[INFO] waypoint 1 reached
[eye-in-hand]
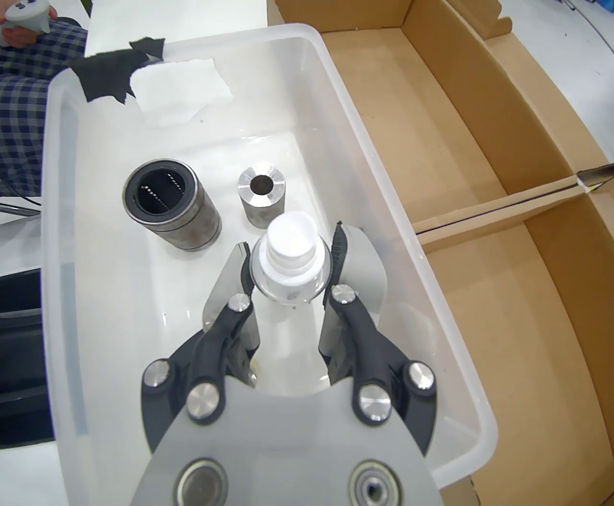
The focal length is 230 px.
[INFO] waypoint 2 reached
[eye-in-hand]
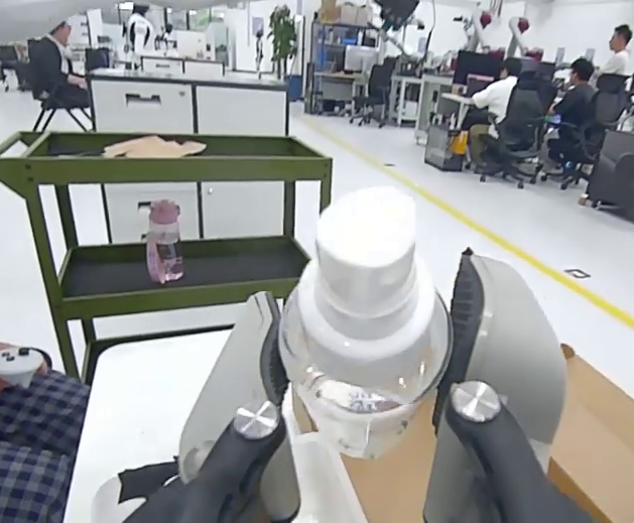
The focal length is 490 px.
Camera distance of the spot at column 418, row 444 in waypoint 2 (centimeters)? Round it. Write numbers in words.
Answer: fifty-four centimetres
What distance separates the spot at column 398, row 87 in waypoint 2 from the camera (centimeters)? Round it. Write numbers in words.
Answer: five hundred ninety-three centimetres
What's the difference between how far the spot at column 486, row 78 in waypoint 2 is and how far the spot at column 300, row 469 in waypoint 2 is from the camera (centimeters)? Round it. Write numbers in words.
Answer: three hundred ninety-three centimetres
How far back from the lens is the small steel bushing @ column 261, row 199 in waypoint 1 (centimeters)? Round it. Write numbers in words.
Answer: eighteen centimetres
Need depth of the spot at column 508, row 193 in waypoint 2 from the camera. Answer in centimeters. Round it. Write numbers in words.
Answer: three hundred seventy-six centimetres
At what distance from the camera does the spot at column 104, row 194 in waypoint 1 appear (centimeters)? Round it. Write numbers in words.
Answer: nineteen centimetres
